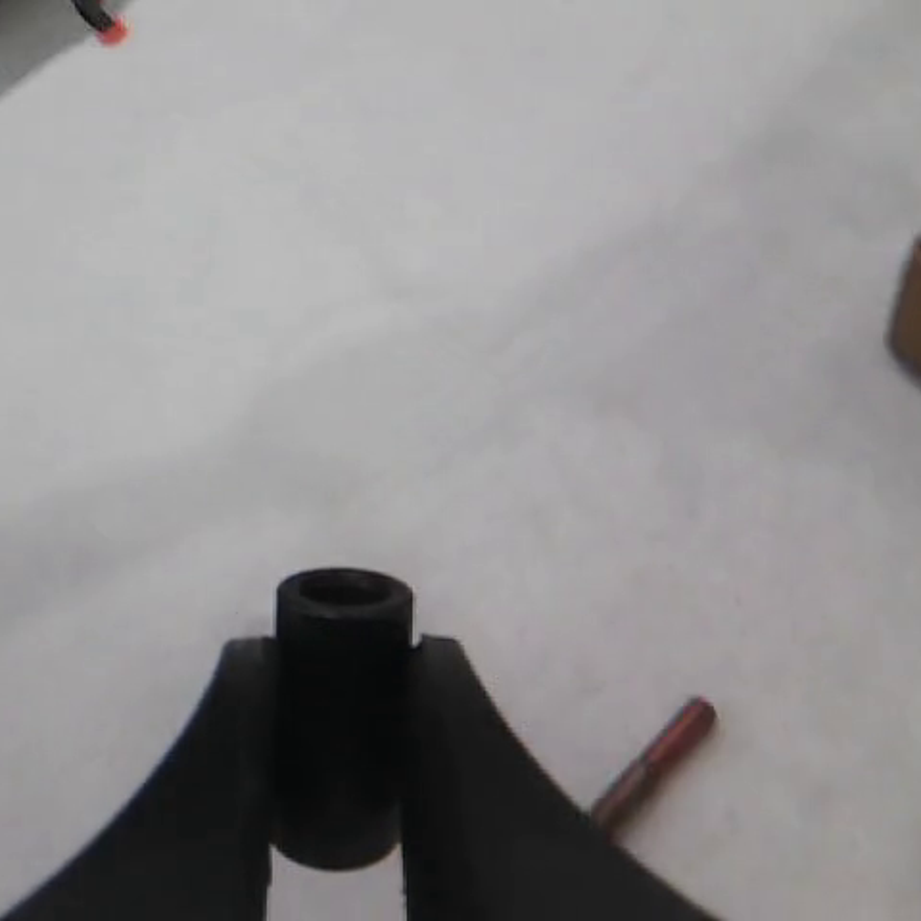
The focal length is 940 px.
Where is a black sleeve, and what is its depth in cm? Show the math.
Location: (344, 737)
Edge pixels: (337, 870), (346, 569)
Apparent size = √((346 - 337)² + (870 - 569)²) = 301 px
Physical size ≈ 3.5 cm
Depth = focal length · physical size / apparent size = 940 · 3.5 / 301 = 10.9 cm
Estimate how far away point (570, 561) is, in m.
0.345
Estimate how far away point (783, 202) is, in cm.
39.3
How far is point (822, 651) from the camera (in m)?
0.305
